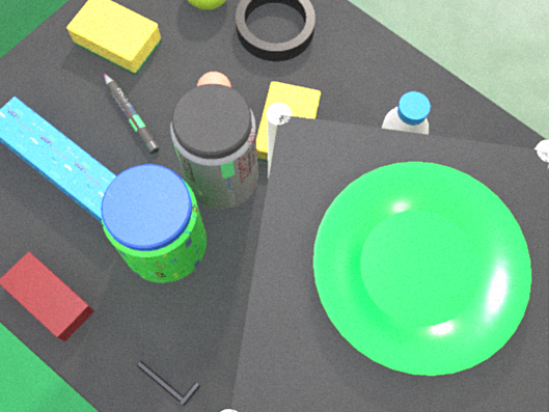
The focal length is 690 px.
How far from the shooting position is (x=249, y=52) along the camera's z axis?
85.0cm

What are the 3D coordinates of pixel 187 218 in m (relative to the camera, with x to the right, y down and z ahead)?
(-0.080, 0.011, 0.646)

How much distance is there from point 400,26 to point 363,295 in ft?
3.407

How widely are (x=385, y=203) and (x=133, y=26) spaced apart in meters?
0.469

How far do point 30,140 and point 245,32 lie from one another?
0.276 m

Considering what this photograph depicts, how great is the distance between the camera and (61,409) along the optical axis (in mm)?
1329

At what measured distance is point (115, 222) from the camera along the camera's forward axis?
64.3 cm

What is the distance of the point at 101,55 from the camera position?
0.843 meters

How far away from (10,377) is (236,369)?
79.3cm

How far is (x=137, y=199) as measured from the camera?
65.0 cm

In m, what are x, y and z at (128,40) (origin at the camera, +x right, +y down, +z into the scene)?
(-0.170, -0.193, 0.815)

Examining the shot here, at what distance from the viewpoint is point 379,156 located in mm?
503

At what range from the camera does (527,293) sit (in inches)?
17.85

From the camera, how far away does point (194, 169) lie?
0.682m

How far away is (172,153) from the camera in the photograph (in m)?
0.805

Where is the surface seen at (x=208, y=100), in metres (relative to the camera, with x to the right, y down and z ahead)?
(-0.063, -0.101, 0.662)
